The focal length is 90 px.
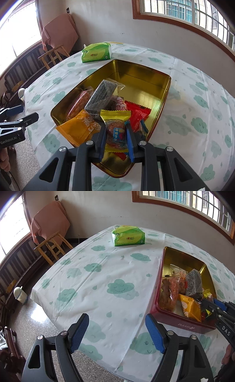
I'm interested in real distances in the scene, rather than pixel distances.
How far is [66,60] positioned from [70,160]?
0.544 m

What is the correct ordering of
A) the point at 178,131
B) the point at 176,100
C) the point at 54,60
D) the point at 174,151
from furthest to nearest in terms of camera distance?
the point at 54,60 → the point at 176,100 → the point at 178,131 → the point at 174,151

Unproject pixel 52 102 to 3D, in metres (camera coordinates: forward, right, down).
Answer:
(0.236, -0.202, 0.001)

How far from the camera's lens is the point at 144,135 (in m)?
0.130

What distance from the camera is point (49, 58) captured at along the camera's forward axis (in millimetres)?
1702

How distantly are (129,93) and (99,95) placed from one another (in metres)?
0.112

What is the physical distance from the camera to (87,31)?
143.0 centimetres

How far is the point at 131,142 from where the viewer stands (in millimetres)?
78

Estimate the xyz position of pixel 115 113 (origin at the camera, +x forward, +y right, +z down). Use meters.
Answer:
(0.121, -0.001, 0.016)

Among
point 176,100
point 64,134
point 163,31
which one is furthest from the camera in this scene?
point 163,31

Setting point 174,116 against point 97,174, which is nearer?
point 97,174

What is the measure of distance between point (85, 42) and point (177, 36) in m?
1.860

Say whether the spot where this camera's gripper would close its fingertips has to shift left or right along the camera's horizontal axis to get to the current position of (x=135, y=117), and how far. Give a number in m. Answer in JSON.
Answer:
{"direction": "right", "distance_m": 0.036}

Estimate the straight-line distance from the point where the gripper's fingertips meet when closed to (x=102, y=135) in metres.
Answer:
0.043

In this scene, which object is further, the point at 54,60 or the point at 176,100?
the point at 54,60

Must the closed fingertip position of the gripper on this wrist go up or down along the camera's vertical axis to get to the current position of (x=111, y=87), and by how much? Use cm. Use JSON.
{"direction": "up", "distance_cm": 5.8}

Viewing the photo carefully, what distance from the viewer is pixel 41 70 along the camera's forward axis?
149.4 cm

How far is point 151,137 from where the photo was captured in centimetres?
15.4

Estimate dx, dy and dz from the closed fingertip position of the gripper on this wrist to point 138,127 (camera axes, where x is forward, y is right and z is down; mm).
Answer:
(22, 39, 9)

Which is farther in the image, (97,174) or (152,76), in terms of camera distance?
(152,76)

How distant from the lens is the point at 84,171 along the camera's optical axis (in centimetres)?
4.4

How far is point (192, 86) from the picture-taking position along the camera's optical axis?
0.230 m

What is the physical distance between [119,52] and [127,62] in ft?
0.769

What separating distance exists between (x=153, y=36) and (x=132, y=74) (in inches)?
40.37

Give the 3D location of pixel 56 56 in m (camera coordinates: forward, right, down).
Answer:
(0.889, -0.772, -0.585)

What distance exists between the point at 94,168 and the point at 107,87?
141mm

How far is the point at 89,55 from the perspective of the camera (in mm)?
347
